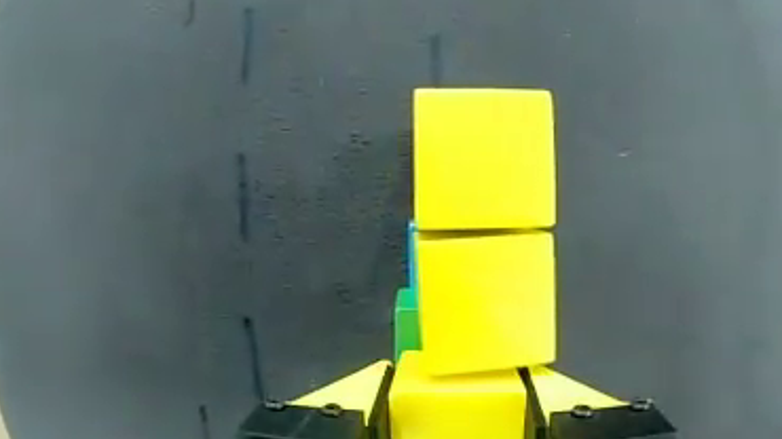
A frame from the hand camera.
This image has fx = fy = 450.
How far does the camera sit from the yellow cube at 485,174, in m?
Its depth is about 0.094 m.
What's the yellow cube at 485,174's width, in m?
Best guess: 0.030 m.
